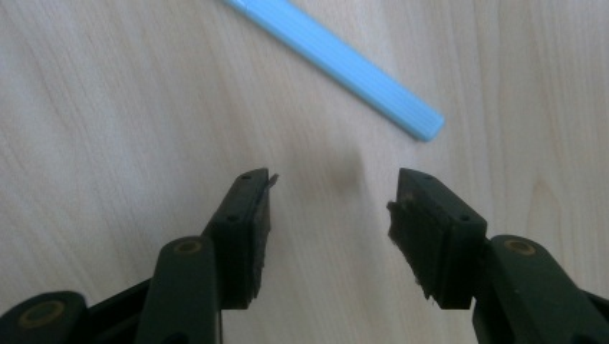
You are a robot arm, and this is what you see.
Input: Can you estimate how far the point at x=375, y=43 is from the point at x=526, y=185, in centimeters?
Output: Approximately 9.7 centimeters.
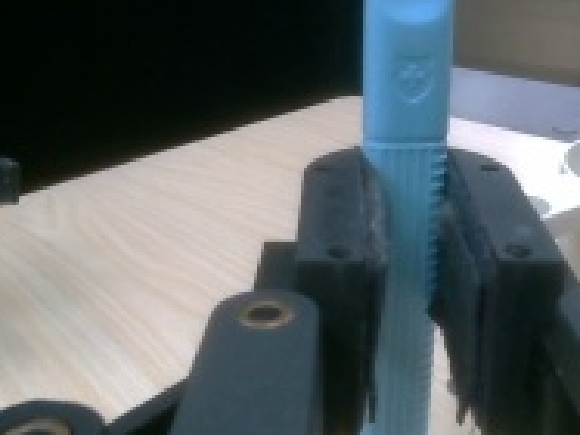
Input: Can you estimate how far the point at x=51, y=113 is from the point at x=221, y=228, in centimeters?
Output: Approximately 46.4 centimeters.
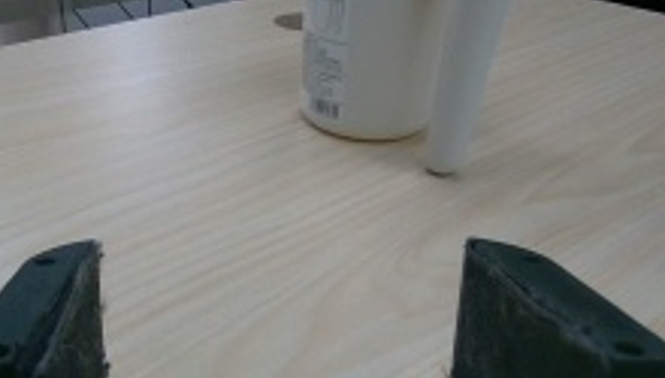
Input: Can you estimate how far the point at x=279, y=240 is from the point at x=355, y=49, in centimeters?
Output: Approximately 10.6 centimeters.
